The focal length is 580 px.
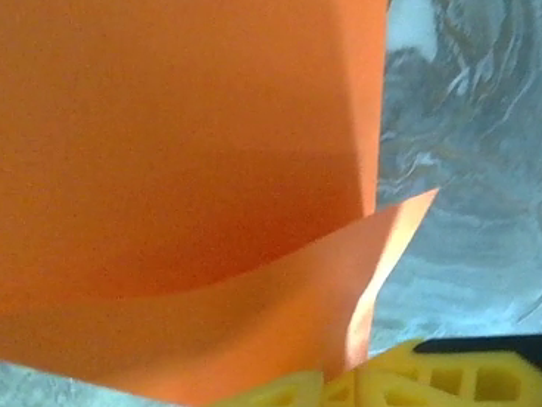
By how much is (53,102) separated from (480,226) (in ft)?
0.45

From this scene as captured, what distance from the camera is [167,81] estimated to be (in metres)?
0.10

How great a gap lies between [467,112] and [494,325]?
0.09m

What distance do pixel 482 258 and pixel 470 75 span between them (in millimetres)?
67

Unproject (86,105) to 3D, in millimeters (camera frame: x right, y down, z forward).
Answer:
(-28, -15, 91)

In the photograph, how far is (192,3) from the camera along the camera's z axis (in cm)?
9.6

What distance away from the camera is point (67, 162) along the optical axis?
0.09m

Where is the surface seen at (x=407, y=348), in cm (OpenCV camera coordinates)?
(3.5, 3.7, 14.8)

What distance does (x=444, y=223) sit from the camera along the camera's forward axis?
16.6 centimetres

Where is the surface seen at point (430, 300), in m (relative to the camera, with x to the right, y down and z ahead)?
(0.049, 0.030, 0.176)

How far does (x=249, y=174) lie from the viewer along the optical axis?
11.3 cm

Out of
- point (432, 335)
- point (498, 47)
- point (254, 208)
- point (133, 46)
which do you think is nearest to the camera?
point (133, 46)

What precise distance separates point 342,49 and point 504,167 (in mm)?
87

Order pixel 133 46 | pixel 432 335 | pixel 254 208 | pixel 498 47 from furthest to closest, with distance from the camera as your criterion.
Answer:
1. pixel 432 335
2. pixel 498 47
3. pixel 254 208
4. pixel 133 46

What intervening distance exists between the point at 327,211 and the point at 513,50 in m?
0.08

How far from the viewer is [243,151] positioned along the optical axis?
11.1 centimetres

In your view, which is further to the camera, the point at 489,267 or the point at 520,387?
the point at 489,267

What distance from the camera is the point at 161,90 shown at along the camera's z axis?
0.319ft

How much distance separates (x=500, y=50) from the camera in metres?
0.16

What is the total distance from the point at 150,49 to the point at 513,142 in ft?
0.42

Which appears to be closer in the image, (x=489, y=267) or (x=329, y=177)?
(x=329, y=177)

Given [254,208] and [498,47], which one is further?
[498,47]

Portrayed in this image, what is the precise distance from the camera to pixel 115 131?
0.311 feet
